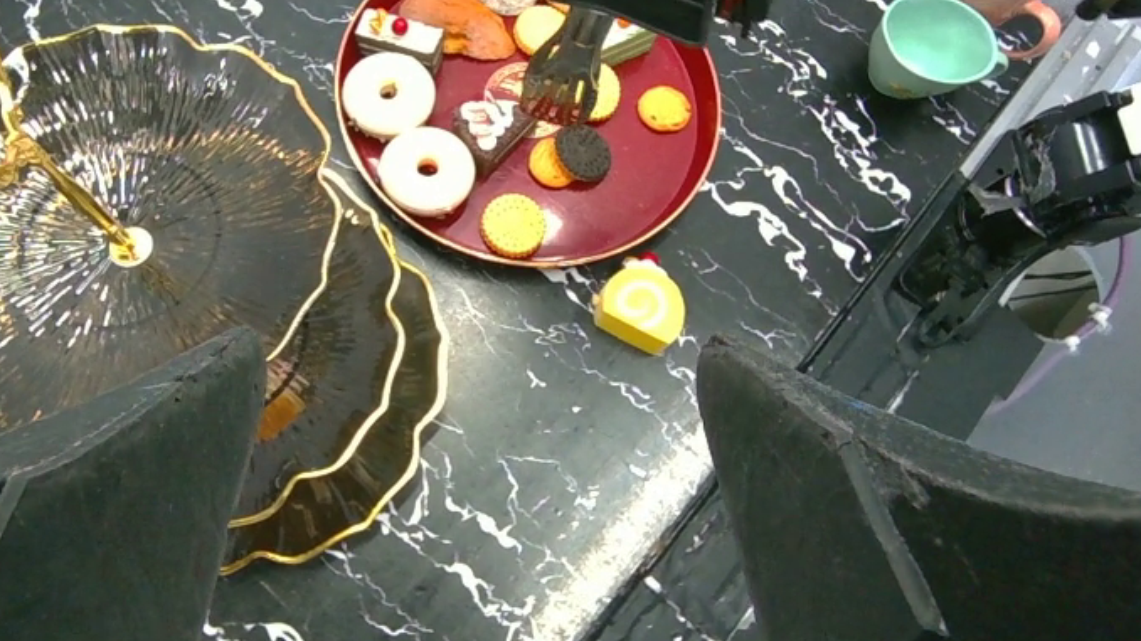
Question: Turning the camera which way, right or left, would succeed in moving the white donut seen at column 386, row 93 toward the centre of the frame?
Answer: Left.

Question: Would the horizontal pixel coordinate of the centre be larger than that of the white donut?
Answer: Yes.

